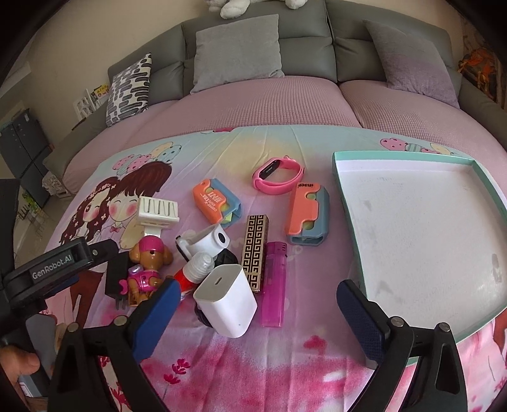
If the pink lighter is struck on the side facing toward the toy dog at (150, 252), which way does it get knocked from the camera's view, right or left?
right
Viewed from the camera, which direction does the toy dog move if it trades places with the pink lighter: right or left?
right
